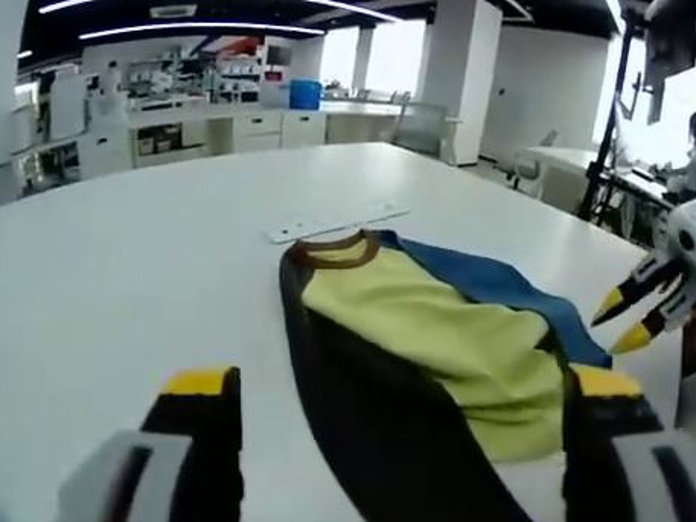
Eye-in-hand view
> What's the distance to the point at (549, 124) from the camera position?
3.877 meters
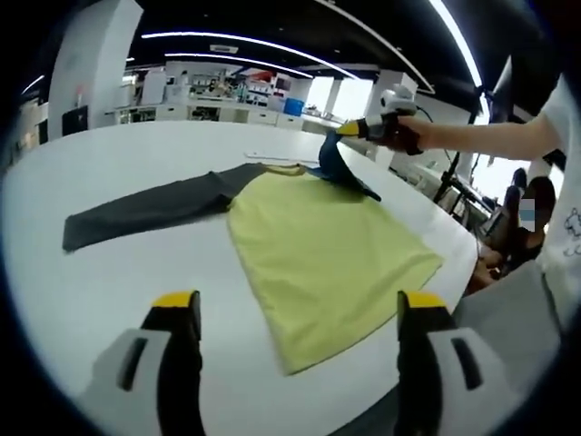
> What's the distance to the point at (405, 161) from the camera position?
4.461 meters
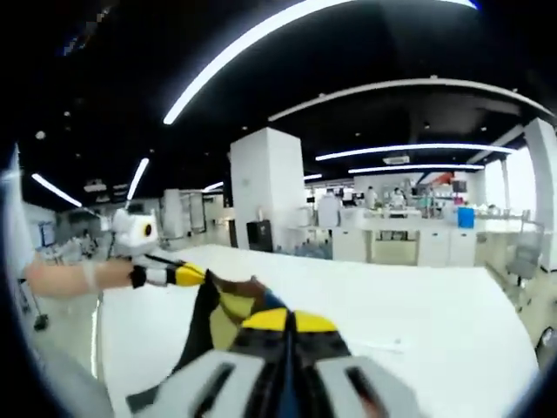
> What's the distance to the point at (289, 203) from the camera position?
3.195 meters
